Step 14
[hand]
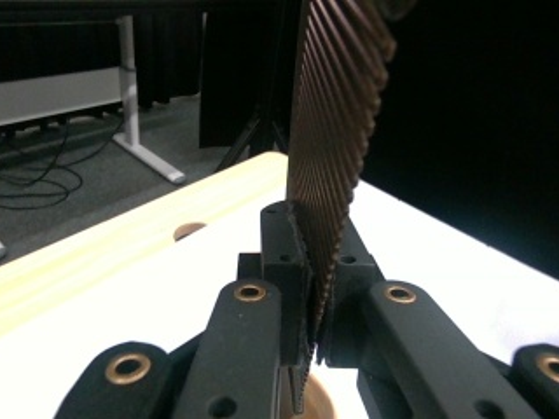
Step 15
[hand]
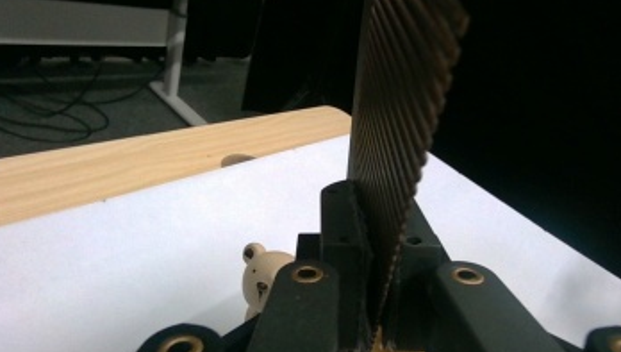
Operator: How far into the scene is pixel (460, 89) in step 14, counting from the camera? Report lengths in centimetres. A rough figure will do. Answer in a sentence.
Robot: That's 96 centimeters.
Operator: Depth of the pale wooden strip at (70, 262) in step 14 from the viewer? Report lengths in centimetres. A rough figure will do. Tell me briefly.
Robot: Roughly 37 centimeters.
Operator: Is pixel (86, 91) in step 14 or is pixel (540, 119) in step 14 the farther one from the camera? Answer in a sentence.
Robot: I'd go with pixel (86, 91) in step 14.
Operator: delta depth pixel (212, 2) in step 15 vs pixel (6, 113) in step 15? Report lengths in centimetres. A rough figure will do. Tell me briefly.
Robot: Around 66 centimeters, I think.
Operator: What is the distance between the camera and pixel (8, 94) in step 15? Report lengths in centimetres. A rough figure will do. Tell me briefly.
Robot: About 148 centimeters from the camera.
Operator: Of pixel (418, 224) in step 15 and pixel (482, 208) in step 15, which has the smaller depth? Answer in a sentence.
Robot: Pixel (418, 224) in step 15 is nearer the lens.
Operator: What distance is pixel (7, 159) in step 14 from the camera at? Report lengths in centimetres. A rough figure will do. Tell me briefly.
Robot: 158 centimeters from the camera.
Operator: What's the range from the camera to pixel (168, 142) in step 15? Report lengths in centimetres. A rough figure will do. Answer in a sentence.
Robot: Pixel (168, 142) in step 15 sits about 41 centimeters away.
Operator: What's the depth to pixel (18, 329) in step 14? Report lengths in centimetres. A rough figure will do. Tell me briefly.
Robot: Somewhere near 29 centimeters.
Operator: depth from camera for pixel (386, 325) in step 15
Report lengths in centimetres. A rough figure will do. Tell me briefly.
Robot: Close to 8 centimeters.
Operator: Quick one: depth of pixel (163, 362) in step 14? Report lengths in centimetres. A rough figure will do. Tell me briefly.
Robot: Somewhere near 6 centimeters.
